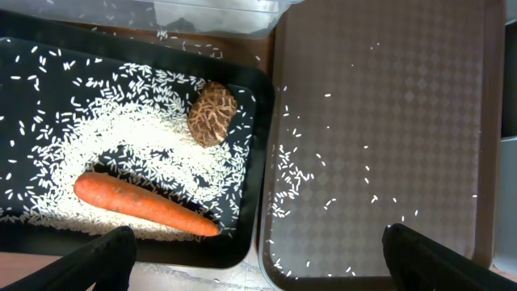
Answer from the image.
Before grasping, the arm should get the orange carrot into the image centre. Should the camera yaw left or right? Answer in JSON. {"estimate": "left"}
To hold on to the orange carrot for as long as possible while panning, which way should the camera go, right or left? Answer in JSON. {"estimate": "left"}
